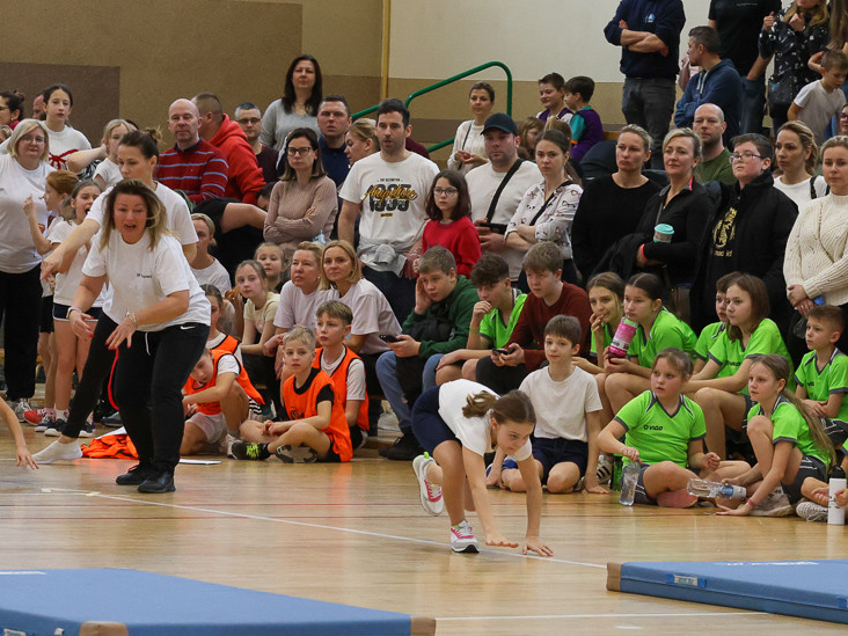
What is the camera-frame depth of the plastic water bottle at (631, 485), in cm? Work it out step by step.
Opposite edges: (633, 461), (625, 505)
Physical size across the line of sight ≈ 26.6 cm
Size in the image = √((633 - 625)² + (505 - 461)²) = 45 px
Focal length ≈ 3210 px
Depth = focal length × physical size / size in the image = 3210 × 26.6 / 45 = 1897.5 cm
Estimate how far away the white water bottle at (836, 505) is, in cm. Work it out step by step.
Opposite edges: (837, 477), (835, 525)
Physical size across the line of sight ≈ 26.2 cm
Size in the image = √((837 - 835)² + (525 - 477)²) = 48 px
Depth = focal length × physical size / size in the image = 3210 × 26.2 / 48 = 1752.1 cm
